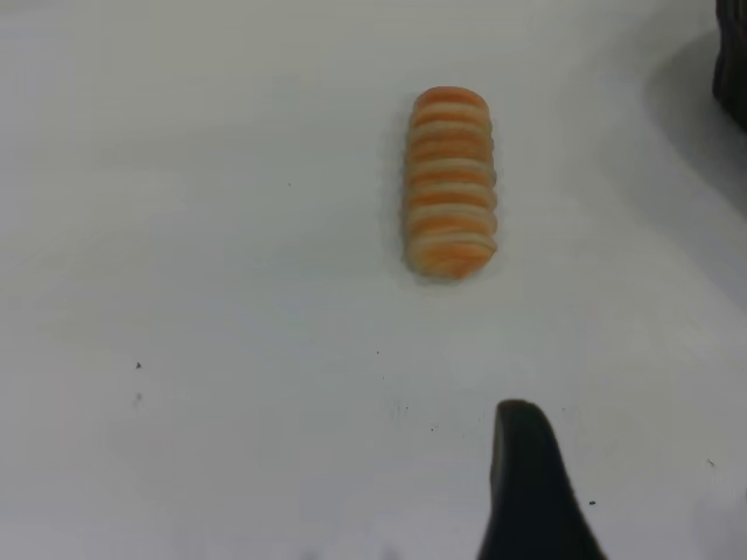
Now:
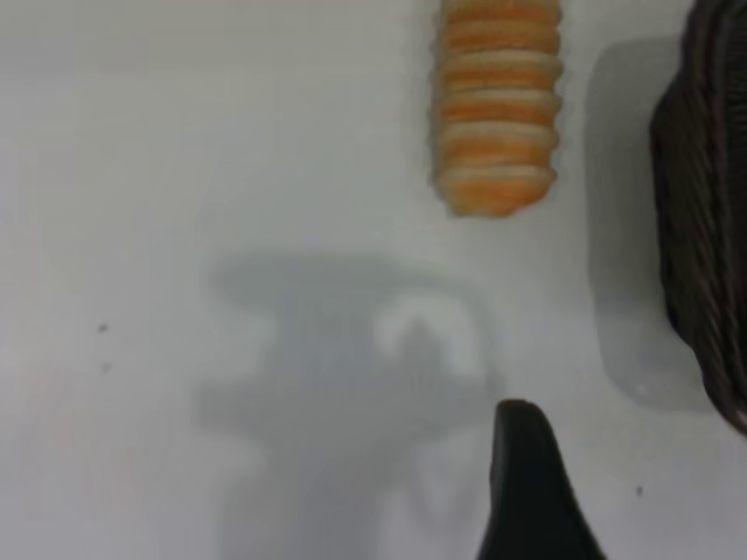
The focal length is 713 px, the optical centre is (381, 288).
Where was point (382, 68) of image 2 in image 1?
[363, 182]
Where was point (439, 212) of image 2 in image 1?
[409, 281]
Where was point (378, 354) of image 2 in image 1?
[362, 389]
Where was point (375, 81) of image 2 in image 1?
[358, 191]
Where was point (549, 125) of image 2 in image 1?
[488, 210]
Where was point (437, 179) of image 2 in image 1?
[406, 253]
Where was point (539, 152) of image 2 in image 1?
[483, 226]
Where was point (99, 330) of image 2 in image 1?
[131, 369]
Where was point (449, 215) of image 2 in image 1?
[417, 282]
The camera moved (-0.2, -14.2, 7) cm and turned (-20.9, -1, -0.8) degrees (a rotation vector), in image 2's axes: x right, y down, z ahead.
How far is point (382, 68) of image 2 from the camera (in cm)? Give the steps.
Same point in image 1: (363, 182)
Lens distortion: small
With the camera's turn undone = (363, 182) rotated by (20.9, 1, 0.8) degrees = (378, -113)
Parallax in y = -113 - 68 = -181 px
Pixels from centre = -113 - 288 = -401 px
Depth = (focal length * move down - pixels from centre * move ahead) / parallax = (713 * (-14.2) - (-401) * 7) / (-181) = (-10124.6 - (-2807)) / (-181) = -7317.6 / (-181) = 40.4 cm
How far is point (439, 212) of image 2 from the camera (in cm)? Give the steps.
Same point in image 1: (409, 281)
Lens distortion: small
With the camera's turn undone = (409, 281) rotated by (20.9, 1, 0.8) degrees = (426, 8)
Parallax in y = 8 - 212 = -204 px
Pixels from centre = 8 - 288 = -280 px
Depth = (focal length * move down - pixels from centre * move ahead) / parallax = (713 * (-14.2) - (-280) * 7) / (-204) = (-10124.6 - (-1960)) / (-204) = -8164.6 / (-204) = 40.0 cm
